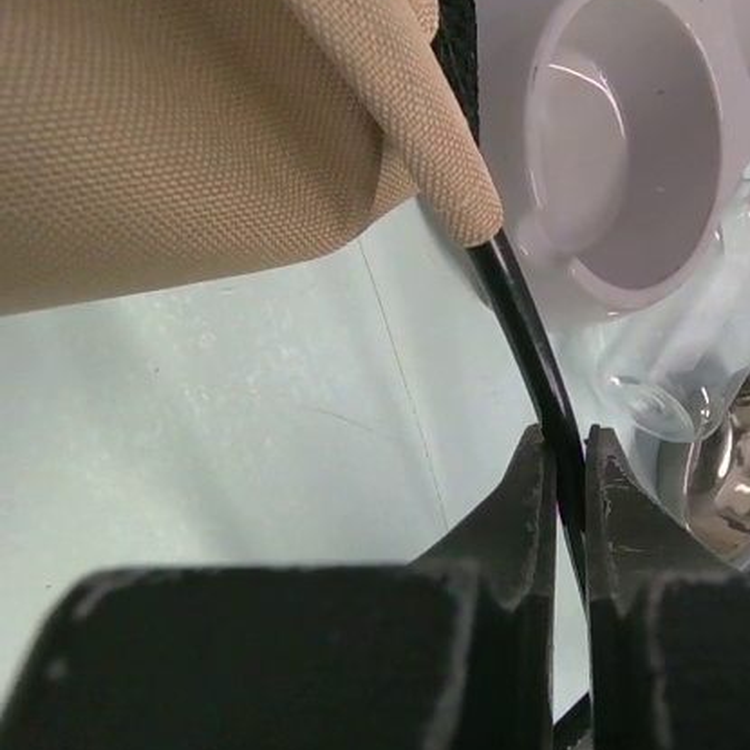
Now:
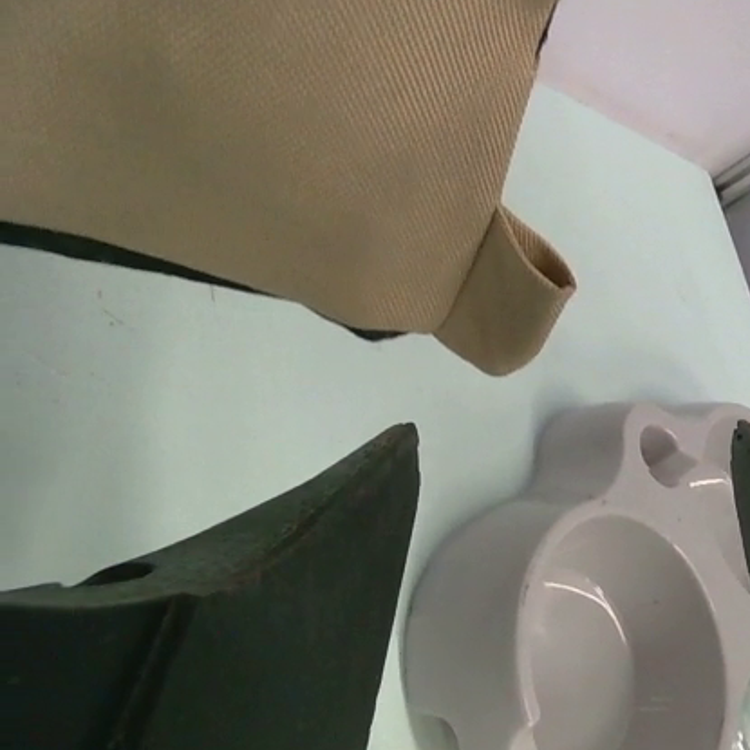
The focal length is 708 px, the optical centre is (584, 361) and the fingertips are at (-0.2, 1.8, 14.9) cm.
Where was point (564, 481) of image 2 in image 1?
out of view
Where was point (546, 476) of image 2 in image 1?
out of view
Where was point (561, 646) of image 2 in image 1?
[563, 133]
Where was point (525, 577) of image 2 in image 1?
[533, 58]
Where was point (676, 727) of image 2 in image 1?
[666, 214]
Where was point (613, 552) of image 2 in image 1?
[622, 33]
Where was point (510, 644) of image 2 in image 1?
[520, 128]
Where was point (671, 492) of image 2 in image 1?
out of view
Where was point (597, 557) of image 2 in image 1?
[605, 38]
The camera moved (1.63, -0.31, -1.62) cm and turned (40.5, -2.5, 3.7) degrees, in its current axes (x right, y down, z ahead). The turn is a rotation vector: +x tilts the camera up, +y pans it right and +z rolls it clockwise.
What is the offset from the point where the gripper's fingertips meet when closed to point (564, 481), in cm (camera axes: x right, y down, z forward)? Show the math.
Same point in image 1: out of view, so can't triangulate
Depth by eye ≈ 34.9 cm
Right of the camera = (x - centre x) * depth / focal length = (564 - 584) * 34.9 / 708 = -1.0 cm
Down from the camera = (y - centre y) * depth / focal length = (481 - 361) * 34.9 / 708 = 5.9 cm
From the fingertips = (right, down, depth) - fingertips = (-1.0, 5.9, 34.9) - (-0.2, 1.8, 14.9) = (-0.8, 4.1, 20.0) cm
Between the fingers? no
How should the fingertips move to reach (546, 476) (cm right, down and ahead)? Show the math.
Same point in image 1: out of view, so can't triangulate
Depth by eye ≈ 36.3 cm
Right of the camera = (x - centre x) * depth / focal length = (546 - 584) * 36.3 / 708 = -1.9 cm
Down from the camera = (y - centre y) * depth / focal length = (476 - 361) * 36.3 / 708 = 5.9 cm
From the fingertips = (right, down, depth) - fingertips = (-1.9, 5.9, 36.3) - (-0.2, 1.8, 14.9) = (-1.7, 4.1, 21.4) cm
Between the fingers? no
